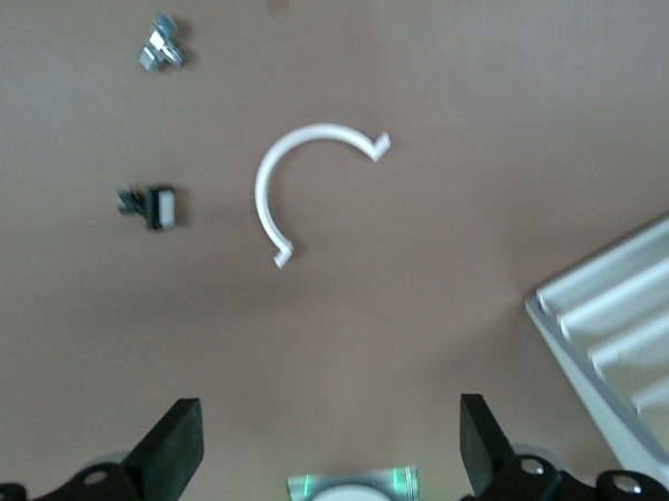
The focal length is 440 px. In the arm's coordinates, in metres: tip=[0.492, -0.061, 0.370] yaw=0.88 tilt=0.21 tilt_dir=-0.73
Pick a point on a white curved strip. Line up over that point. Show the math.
White curved strip: at (318, 132)
Where the gripper would land: (353, 198)
Gap right in the picture ~ -0.037 m
Gap up in the picture ~ 0.079 m
Picture right, in the arm's axes = (cos(yaw), sin(yaw)) = (cos(0.88), sin(0.88)) = (0.637, 0.771)
Picture up, in the arm's axes = (-sin(yaw), cos(yaw)) = (-0.771, 0.637)
Move = gap right * picture right + gap up * picture up = -0.037 * (0.637, 0.771) + 0.079 * (-0.771, 0.637) = (-0.084, 0.022) m
Target = tip + move = (0.492, -0.061) + (-0.084, 0.022) = (0.408, -0.039) m
Length of the move = sqrt((-0.084)**2 + 0.022**2) = 0.087 m
Lined up before the move (within 0.02 m)? 0.087 >= 0.02, so no
